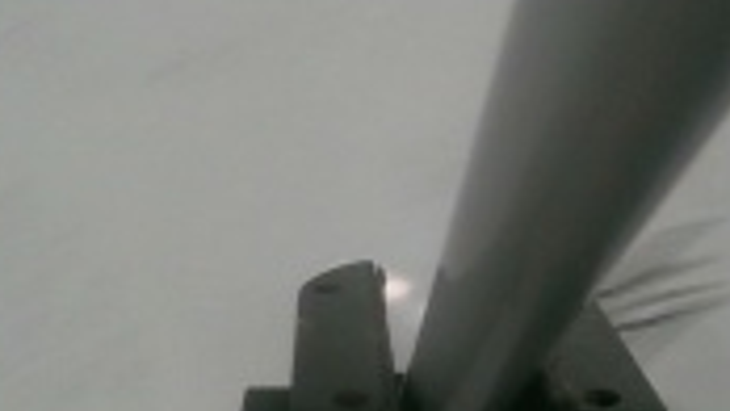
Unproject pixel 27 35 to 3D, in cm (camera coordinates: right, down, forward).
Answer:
(-7.3, -3.6, 20.0)

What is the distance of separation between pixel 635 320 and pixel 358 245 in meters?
0.044

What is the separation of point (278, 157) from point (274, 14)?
3.1 cm

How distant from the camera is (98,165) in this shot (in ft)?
0.572

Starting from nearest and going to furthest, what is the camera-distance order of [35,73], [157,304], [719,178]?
[719,178] → [157,304] → [35,73]

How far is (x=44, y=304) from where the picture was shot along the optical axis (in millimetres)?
165

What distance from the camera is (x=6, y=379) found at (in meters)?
0.161

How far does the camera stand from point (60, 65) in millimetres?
191

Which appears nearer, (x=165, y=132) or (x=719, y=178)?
(x=719, y=178)

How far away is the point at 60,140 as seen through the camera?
7.16 inches

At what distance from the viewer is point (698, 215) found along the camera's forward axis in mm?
122

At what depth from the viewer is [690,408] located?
112mm

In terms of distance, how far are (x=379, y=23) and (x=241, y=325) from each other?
57 millimetres

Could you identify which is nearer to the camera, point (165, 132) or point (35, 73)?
point (165, 132)

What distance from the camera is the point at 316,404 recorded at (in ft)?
0.252

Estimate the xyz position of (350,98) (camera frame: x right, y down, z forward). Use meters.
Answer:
(-0.003, -0.018, 0.156)

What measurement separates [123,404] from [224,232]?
0.109 feet

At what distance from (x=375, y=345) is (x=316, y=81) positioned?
0.081 metres

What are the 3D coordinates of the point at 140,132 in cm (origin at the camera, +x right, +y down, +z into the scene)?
(-4.2, -1.4, 17.3)

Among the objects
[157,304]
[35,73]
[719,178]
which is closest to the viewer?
[719,178]

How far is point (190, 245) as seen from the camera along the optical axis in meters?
0.157

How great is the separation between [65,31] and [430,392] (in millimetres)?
142

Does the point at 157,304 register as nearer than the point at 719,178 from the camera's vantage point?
No
